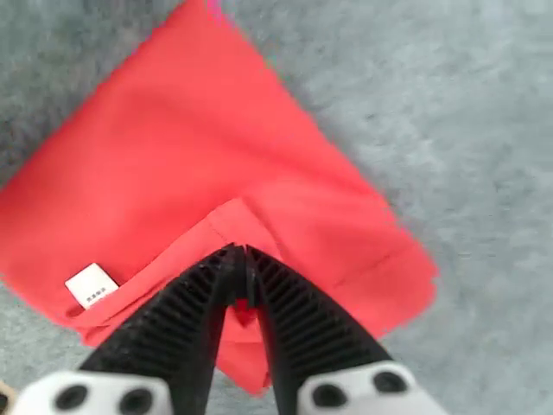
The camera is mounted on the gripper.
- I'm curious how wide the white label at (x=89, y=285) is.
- About 2.1 cm, judging by the image.
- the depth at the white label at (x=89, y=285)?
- It's roughly 19.2 cm from the lens.
